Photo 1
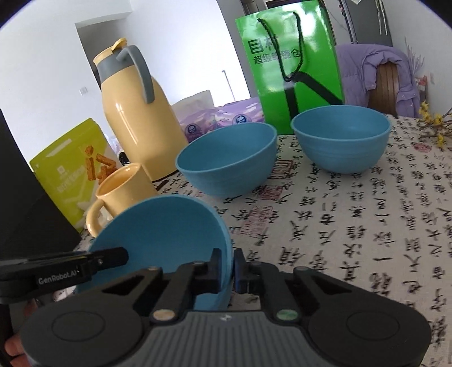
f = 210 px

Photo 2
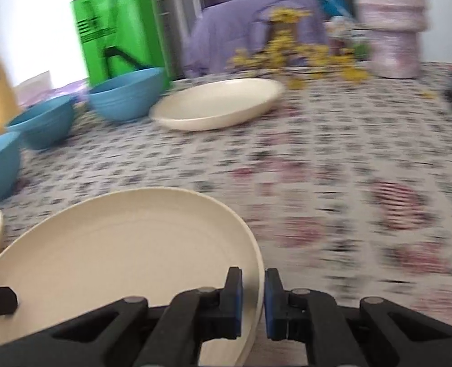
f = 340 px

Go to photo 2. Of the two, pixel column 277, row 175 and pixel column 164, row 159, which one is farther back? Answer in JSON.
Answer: {"estimate": "pixel column 164, row 159"}
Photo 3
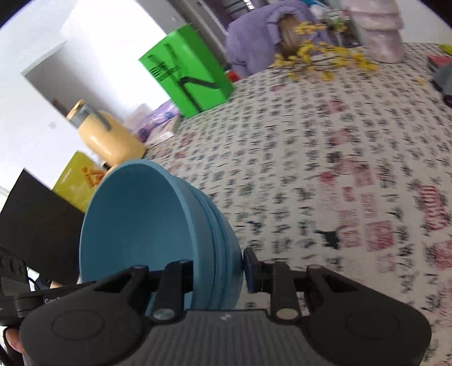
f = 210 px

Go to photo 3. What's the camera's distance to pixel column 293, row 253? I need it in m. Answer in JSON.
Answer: {"estimate_m": 0.234}
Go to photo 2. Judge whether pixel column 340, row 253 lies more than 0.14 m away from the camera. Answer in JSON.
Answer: {"estimate": true}
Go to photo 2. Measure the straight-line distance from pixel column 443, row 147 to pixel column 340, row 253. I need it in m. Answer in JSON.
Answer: {"estimate_m": 0.198}
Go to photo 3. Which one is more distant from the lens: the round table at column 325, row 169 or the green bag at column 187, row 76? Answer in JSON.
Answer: {"estimate": "green bag"}
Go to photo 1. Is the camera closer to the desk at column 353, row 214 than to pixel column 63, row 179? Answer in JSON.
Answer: {"estimate": true}
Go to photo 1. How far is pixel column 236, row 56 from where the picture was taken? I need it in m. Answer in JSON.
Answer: {"estimate_m": 2.100}
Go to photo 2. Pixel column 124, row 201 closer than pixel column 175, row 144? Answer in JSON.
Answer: {"estimate": true}
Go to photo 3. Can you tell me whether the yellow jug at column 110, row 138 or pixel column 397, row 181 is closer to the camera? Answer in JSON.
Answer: {"estimate": "pixel column 397, row 181"}
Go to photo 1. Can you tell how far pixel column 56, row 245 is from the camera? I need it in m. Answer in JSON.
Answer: {"estimate_m": 0.303}
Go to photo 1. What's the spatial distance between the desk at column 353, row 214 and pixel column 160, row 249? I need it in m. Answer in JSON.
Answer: {"estimate_m": 0.210}
